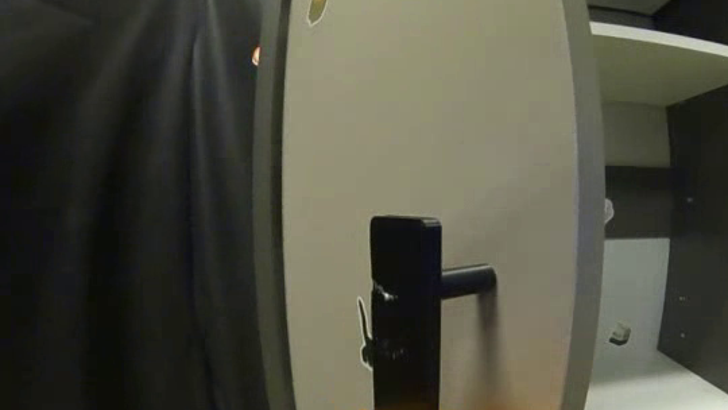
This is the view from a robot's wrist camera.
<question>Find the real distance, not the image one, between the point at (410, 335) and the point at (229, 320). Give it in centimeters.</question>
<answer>About 22.0 cm, straight-line.</answer>
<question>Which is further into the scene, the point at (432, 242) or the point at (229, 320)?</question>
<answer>The point at (229, 320) is farther.</answer>
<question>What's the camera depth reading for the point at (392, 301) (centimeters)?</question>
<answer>10.2 cm or so.</answer>
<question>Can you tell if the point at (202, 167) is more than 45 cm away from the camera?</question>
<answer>no</answer>
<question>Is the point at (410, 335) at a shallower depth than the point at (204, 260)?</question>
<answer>yes</answer>
